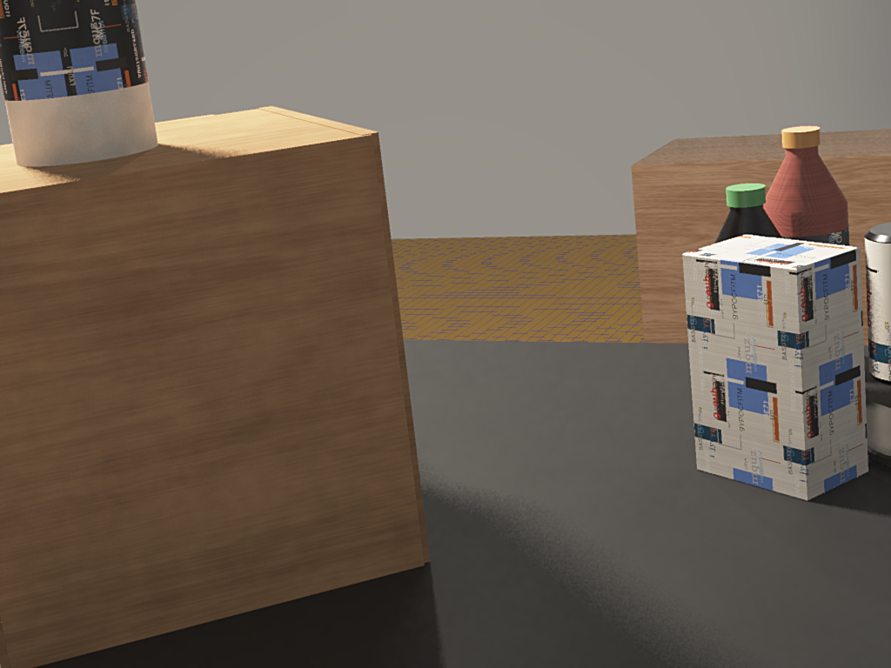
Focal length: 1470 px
the box located at <777, 363> → point <360, 172> length: 12.0 inches
true distance point <343, 313> to point <43, 70>: 9.0 inches
camera range to point <174, 470>: 33.8 inches
viewer distance to point <43, 70>: 34.2 inches
distance between point <803, 327> and point <704, 189>: 104.1 inches
